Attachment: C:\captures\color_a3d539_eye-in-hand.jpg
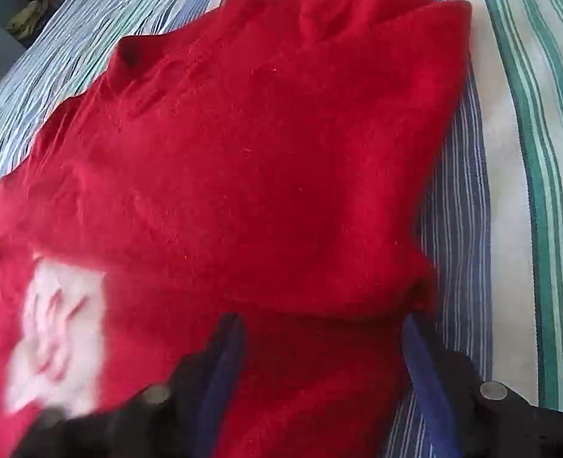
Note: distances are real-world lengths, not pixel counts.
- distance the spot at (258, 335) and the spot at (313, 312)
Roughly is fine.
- I'd say 2 cm.
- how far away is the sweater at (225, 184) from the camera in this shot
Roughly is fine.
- Roughly 14 cm from the viewpoint.
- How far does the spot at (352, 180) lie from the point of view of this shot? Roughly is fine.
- The camera is 12 cm from the spot at (352, 180).
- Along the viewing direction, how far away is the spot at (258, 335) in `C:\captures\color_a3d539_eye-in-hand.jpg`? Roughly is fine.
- Roughly 12 cm.
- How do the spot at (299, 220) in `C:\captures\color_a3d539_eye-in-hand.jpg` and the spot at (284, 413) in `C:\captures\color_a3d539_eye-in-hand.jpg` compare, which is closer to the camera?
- That would be the spot at (284, 413) in `C:\captures\color_a3d539_eye-in-hand.jpg`.
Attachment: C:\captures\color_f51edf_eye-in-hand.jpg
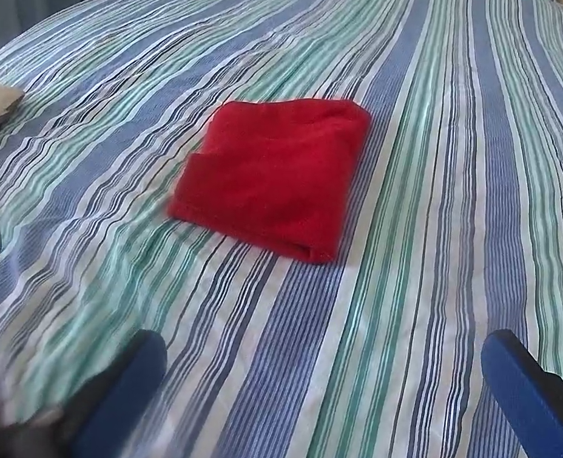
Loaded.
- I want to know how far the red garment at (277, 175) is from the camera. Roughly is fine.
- 42 cm or so.
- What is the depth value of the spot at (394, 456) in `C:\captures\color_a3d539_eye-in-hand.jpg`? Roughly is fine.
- The spot at (394, 456) in `C:\captures\color_a3d539_eye-in-hand.jpg` sits about 9 cm away.
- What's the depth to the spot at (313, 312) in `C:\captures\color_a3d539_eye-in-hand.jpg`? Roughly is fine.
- Depth: 11 cm.
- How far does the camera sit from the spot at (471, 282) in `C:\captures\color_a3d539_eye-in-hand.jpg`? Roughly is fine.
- 10 cm from the camera.
